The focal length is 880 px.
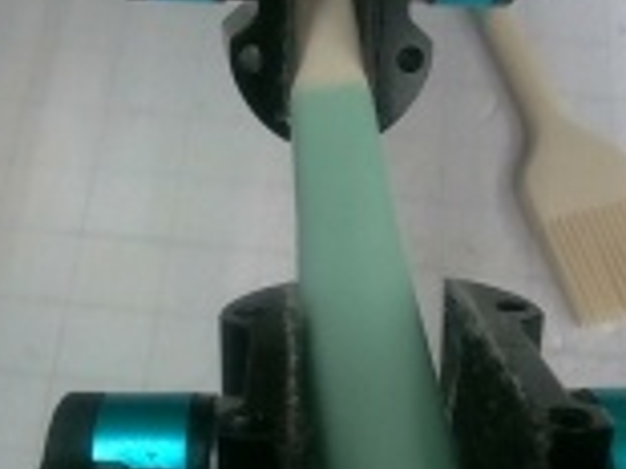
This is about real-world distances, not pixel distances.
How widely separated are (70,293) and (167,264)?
26 millimetres

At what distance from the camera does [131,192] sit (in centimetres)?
24.1

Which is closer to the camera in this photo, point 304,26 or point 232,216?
point 304,26

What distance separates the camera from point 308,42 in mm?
127

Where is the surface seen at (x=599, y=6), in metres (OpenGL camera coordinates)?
(0.086, 0.068, -0.275)

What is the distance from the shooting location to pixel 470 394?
0.086 m

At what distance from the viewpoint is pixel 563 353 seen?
22.3cm

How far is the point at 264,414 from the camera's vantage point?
0.073m

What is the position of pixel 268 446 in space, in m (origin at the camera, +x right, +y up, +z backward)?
(-0.004, -0.017, -0.071)

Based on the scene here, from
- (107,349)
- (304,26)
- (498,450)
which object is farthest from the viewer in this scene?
(107,349)

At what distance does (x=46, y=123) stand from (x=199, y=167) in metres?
0.046

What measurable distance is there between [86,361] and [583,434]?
169 millimetres

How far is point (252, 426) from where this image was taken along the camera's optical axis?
7.2 cm

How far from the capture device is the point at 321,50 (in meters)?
0.127

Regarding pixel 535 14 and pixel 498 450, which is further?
pixel 535 14

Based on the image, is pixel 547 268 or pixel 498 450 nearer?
pixel 498 450

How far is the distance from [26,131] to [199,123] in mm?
49

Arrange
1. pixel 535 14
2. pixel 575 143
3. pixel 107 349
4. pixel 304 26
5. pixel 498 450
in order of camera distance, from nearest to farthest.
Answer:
pixel 498 450, pixel 304 26, pixel 107 349, pixel 575 143, pixel 535 14

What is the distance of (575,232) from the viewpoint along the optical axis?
0.233m

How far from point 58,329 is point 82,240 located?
26 millimetres

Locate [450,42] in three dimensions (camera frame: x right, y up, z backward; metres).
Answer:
(0.040, 0.056, -0.266)

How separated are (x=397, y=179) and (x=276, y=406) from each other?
0.573 ft

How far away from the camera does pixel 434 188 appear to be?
0.800 feet
